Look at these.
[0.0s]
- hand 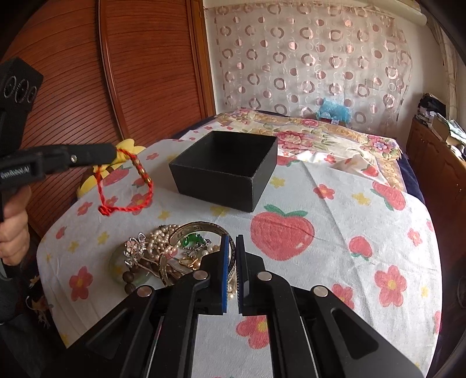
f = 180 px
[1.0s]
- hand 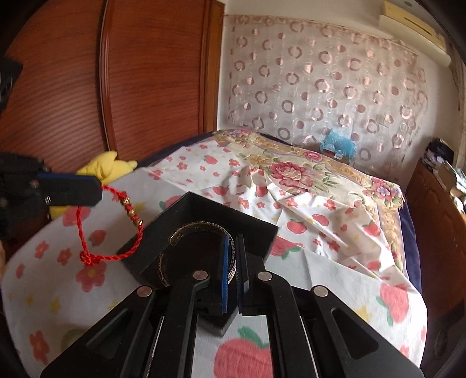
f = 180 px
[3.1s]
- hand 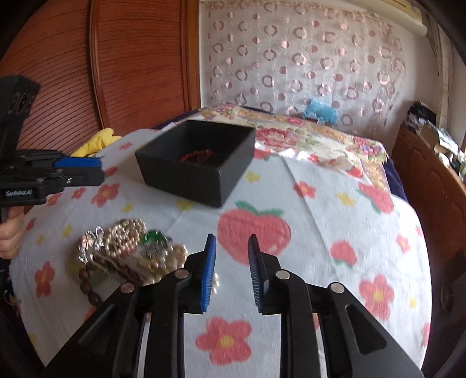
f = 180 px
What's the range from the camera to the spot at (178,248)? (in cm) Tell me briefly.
Estimated at 15.7 cm.
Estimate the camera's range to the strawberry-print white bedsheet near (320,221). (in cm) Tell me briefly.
19.5 cm or so.
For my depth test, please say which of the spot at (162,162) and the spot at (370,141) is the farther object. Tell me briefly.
The spot at (370,141), I'd say.
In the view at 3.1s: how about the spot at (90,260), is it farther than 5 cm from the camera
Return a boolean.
true
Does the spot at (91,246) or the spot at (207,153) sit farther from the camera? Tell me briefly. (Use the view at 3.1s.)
The spot at (207,153) is further.
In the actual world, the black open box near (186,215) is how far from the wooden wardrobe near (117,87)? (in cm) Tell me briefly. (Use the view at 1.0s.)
Around 79.1 cm.
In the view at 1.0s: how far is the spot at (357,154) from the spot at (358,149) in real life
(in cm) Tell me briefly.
It comes to 6.4 cm.
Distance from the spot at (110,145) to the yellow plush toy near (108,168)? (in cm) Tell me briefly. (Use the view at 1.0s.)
Around 30.2 cm.
